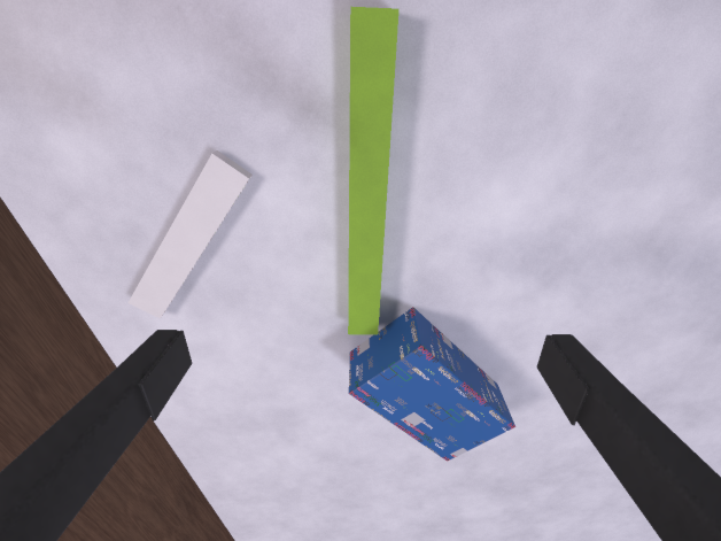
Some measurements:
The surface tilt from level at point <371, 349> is 90 deg.
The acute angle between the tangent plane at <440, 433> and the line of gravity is 90 deg.
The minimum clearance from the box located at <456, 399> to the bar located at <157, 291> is 0.134m.
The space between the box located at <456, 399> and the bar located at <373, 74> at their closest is 0.008m.
